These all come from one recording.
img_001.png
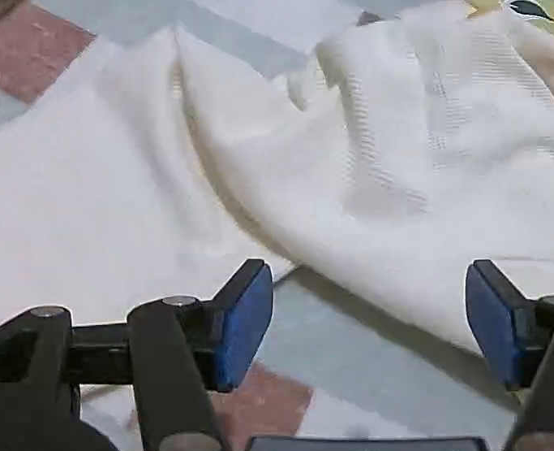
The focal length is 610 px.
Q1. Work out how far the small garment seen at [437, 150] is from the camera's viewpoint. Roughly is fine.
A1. about 0.31 meters

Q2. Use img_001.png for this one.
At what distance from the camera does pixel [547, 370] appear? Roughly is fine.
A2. about 0.08 meters

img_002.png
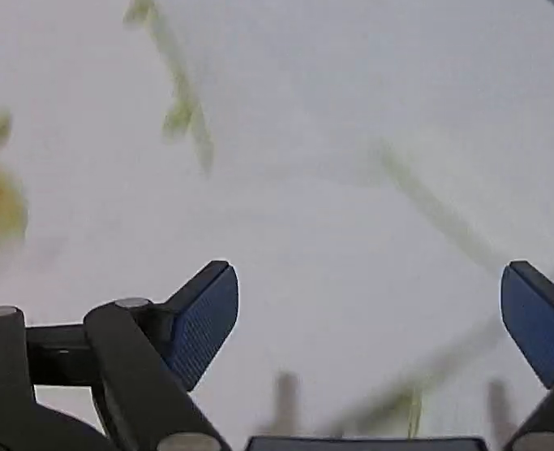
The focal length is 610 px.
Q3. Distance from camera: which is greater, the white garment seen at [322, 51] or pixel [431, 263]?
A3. the white garment seen at [322, 51]

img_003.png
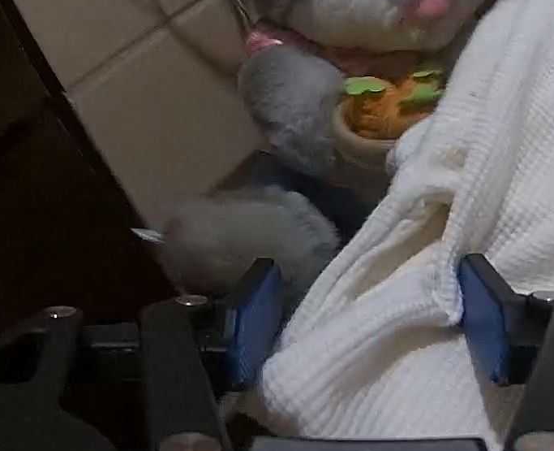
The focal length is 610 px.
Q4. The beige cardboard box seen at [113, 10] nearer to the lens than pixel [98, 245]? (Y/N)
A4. N

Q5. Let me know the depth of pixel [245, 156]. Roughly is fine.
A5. about 0.60 meters

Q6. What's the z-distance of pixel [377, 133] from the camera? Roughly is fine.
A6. about 0.38 meters

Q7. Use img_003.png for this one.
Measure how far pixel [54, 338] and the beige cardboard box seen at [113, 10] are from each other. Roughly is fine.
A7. about 0.45 meters

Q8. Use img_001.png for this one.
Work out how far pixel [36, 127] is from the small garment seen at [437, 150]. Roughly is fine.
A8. about 0.22 meters

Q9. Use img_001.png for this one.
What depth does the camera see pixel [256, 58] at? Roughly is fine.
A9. about 0.38 meters

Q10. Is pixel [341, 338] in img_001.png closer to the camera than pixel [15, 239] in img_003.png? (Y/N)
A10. N

